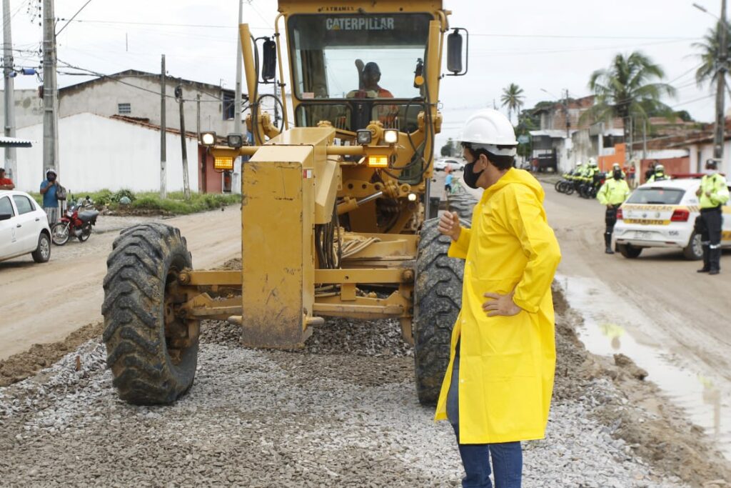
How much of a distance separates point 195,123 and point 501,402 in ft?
192

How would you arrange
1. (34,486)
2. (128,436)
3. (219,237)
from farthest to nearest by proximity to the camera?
1. (219,237)
2. (128,436)
3. (34,486)

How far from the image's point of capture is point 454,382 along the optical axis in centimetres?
416

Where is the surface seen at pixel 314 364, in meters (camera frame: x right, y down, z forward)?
(-0.47, 1.11, 8.27)

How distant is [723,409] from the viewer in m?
7.70

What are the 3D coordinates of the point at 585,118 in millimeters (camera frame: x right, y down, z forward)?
(14793, -8467, 60188)

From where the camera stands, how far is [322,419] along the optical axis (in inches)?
258

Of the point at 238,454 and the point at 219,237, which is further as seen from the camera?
the point at 219,237

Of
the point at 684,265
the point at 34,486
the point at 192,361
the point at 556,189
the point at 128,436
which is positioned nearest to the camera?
the point at 34,486

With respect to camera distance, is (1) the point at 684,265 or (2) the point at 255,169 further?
(1) the point at 684,265

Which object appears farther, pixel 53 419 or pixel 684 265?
pixel 684 265

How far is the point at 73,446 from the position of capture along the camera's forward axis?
5.82m

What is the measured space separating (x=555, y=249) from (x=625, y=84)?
185ft

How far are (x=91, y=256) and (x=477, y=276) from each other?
55.6ft

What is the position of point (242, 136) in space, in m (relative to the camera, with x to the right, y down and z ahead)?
(-1.03, -0.90, 7.47)

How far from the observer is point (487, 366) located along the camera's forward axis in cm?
391

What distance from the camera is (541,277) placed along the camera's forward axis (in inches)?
150

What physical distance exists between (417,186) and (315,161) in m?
3.37

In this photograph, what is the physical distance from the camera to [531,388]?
12.8ft

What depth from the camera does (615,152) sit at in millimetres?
62500

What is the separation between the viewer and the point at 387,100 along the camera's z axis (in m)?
9.77

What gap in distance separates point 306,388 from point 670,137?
5732cm

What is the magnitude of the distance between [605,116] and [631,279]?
44489 millimetres
